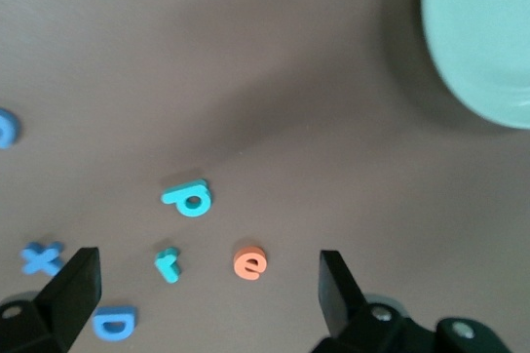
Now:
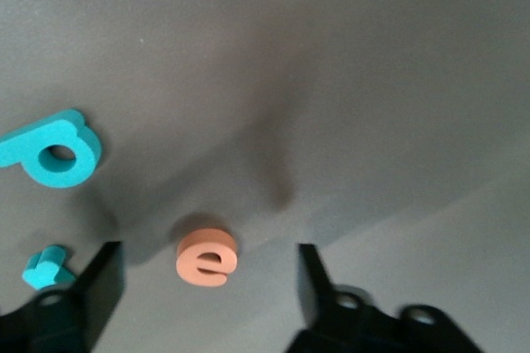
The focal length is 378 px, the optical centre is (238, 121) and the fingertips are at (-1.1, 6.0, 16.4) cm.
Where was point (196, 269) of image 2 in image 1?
[244, 268]
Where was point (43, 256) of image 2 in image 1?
[166, 253]
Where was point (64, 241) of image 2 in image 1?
[178, 245]
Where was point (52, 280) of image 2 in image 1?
[169, 266]
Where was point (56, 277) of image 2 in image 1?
[171, 265]
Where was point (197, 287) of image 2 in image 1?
[243, 279]
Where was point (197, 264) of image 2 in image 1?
[245, 265]
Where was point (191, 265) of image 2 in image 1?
[242, 266]
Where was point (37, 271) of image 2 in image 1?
[163, 260]
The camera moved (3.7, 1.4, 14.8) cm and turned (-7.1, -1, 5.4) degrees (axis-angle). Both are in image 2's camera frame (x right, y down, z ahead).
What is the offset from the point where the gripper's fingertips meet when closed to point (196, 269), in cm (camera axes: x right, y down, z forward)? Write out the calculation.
In image 1: (244, 268)
Lens distortion: small
With the camera's turn undone = (244, 268) rotated by (7.1, 1, -5.4) degrees = (261, 215)
Disparity in x = 261 - 196 = 65 px
Pixels from centre = 261 - 238 = 23 px
Depth = (focal length × move right - pixels from centre × move ahead) / disparity = (378 × 3.7 - 23 × 14.8) / 65 = (1398.6 - 340.4) / 65 = 1058.2 / 65 = 16.3 cm
Right of the camera = (x - centre x) × depth / focal length = (196 - 238) × 16.3 / 378 = -1.8 cm
Down from the camera = (y - centre y) × depth / focal length = (269 - 121) × 16.3 / 378 = 6.4 cm
Offset = (right, down, depth) - fingertips = (-1.8, 6.4, 16.3) - (-1.1, 6.0, 16.4) = (-0.7, 0.4, -0.1) cm
Between the fingers? yes
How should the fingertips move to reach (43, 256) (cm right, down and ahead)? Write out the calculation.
In image 1: (166, 253)
Lens distortion: small
With the camera's turn undone = (166, 253) rotated by (7.1, 1, -5.4) degrees = (185, 208)
Disparity in x = 185 - 43 = 142 px
Pixels from centre = 185 - 238 = -53 px
Depth = (focal length × move right - pixels from centre × move ahead) / disparity = (378 × 3.7 - (-53) × 14.8) / 142 = (1398.6 - (-784.4)) / 142 = 2183 / 142 = 15.4 cm
Right of the camera = (x - centre x) × depth / focal length = (43 - 238) × 15.4 / 378 = -7.9 cm
Down from the camera = (y - centre y) × depth / focal length = (256 - 121) × 15.4 / 378 = 5.5 cm
Offset = (right, down, depth) - fingertips = (-7.9, 5.5, 15.4) - (-1.1, 6.0, 16.4) = (-6.8, -0.5, -1.0) cm
Between the fingers? no
